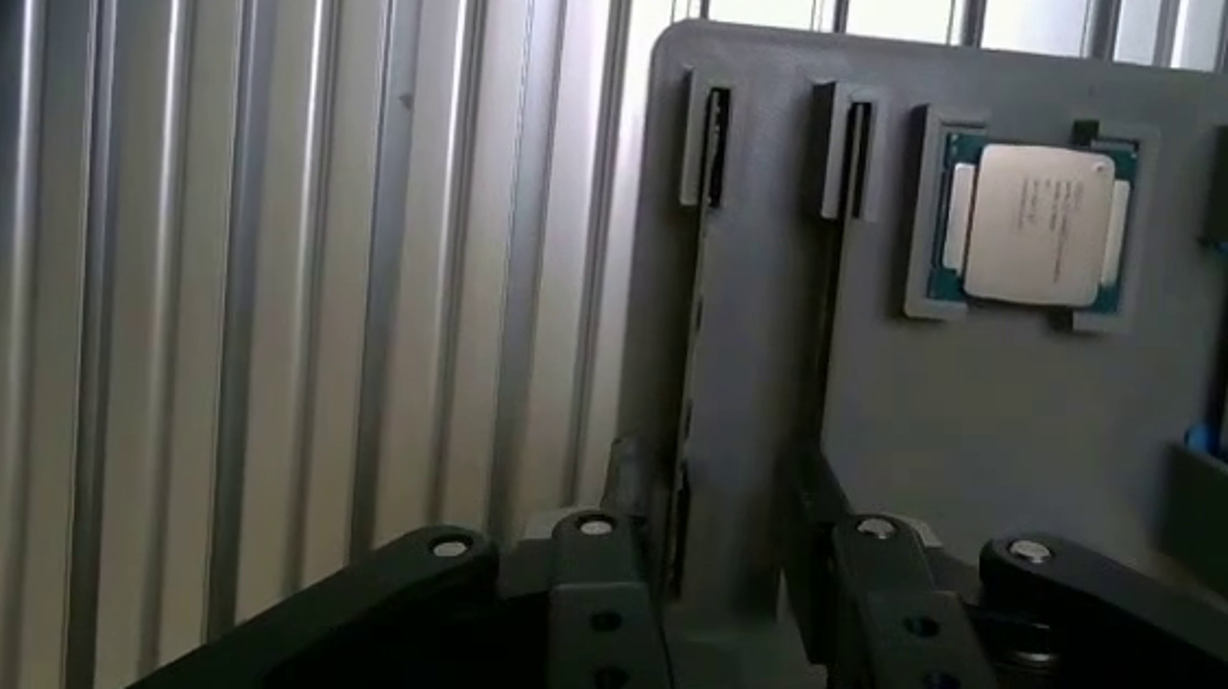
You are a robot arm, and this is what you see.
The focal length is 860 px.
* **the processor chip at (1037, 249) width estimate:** 39 mm.
